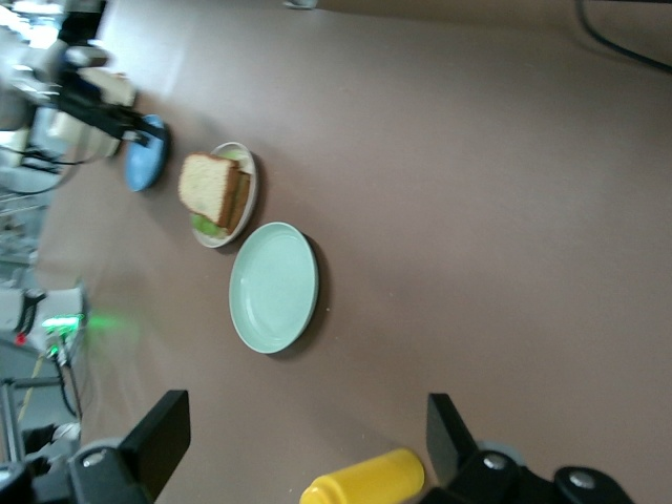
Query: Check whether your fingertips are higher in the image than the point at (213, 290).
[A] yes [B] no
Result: [B] no
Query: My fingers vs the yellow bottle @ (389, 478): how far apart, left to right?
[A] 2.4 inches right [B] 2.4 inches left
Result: [A] 2.4 inches right
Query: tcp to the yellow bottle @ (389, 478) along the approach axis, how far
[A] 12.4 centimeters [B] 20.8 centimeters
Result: [B] 20.8 centimeters
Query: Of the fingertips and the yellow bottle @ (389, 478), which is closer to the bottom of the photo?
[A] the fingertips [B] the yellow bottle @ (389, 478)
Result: [B] the yellow bottle @ (389, 478)
